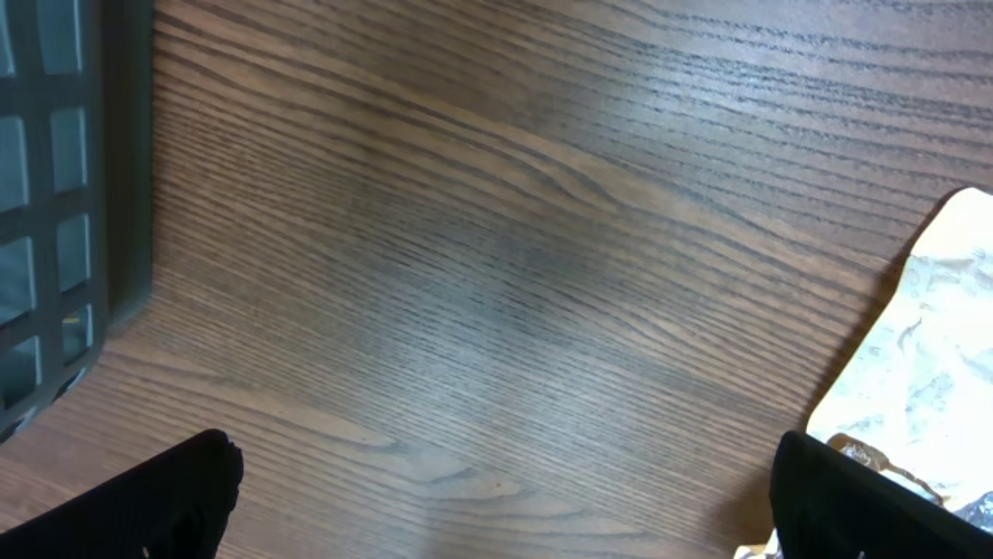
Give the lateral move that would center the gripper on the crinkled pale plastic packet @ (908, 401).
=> right by 6.2 inches
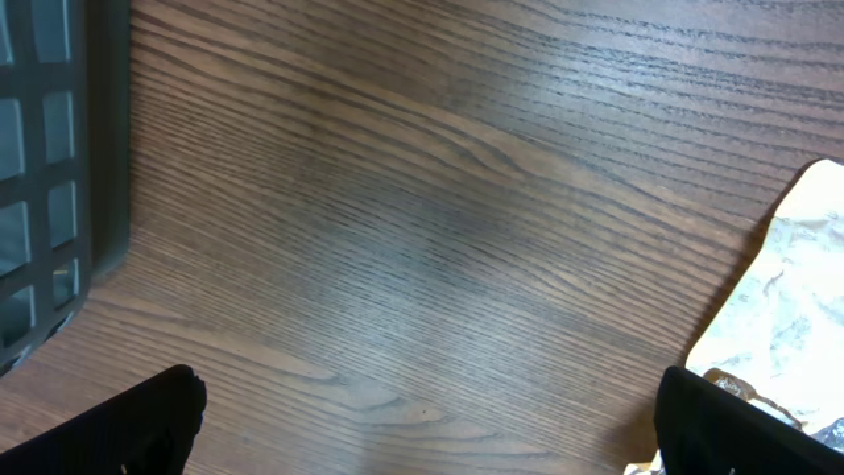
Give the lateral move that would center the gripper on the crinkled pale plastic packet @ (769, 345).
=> right by 6.2 inches
